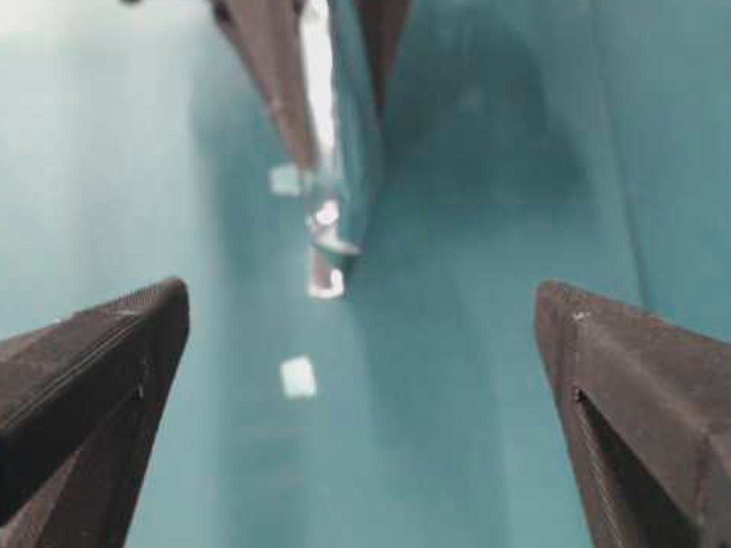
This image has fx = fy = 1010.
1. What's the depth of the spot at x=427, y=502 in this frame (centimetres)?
40.4 centimetres
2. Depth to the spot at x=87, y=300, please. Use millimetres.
417 millimetres
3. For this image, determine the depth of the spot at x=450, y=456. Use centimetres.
40.8 centimetres
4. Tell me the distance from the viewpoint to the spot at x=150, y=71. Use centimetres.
44.1 centimetres
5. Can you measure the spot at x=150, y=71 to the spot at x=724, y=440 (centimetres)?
39.0 centimetres
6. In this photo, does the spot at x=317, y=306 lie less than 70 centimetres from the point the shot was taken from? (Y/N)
Y
